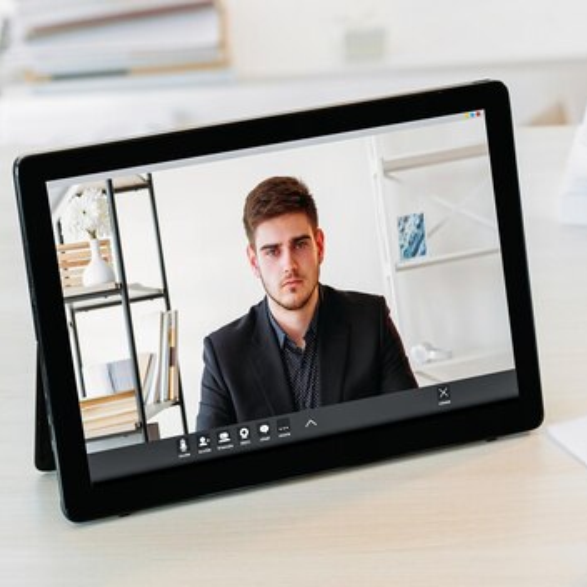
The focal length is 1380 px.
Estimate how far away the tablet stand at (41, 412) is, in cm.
103.1
